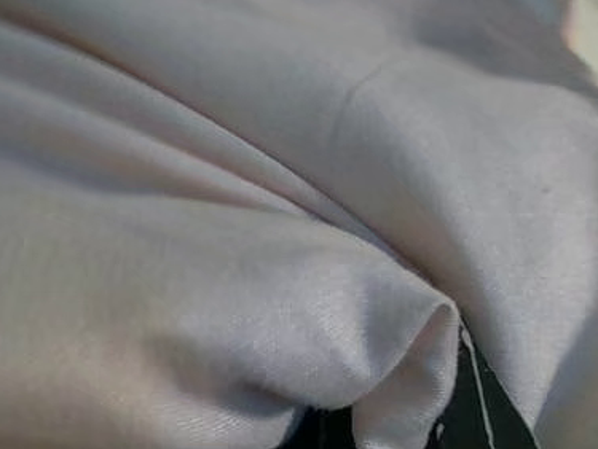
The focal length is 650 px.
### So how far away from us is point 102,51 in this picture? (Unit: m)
I'd say 0.102m.

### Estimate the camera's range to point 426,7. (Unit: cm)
14.7cm.

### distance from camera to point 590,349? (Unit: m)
It's 0.096m away.

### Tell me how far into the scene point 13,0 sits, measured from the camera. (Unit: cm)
Roughly 10.3cm from the viewpoint.

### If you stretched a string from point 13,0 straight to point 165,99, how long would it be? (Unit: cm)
Roughly 3.0cm.

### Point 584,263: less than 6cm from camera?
no

